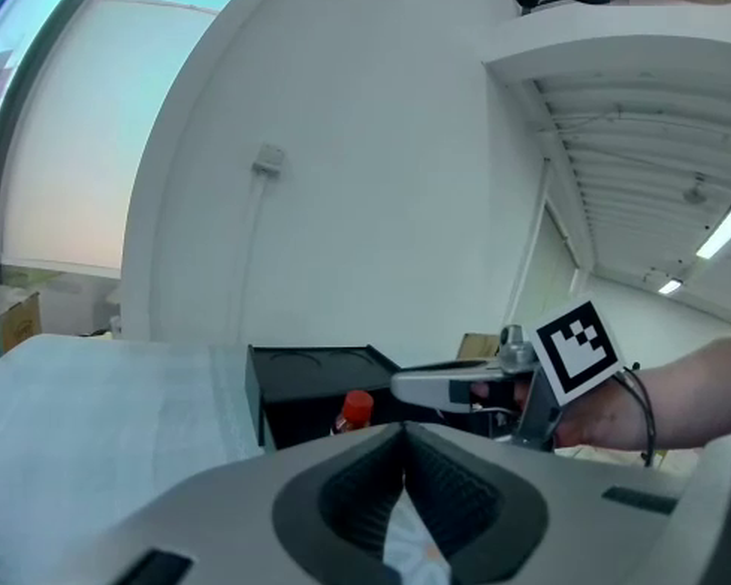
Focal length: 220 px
the depth at the bottle, in centimetres? Roughly is fine. Return JSON. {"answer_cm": 22}
Work out how far the spot at (390, 150) is from the camera's viewpoint. Use centimetres. Roughly is fine. Return JSON. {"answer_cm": 83}
depth from camera for the spot at (555, 235)
Use centimetres. Roughly is fine. Return JSON. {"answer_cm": 232}
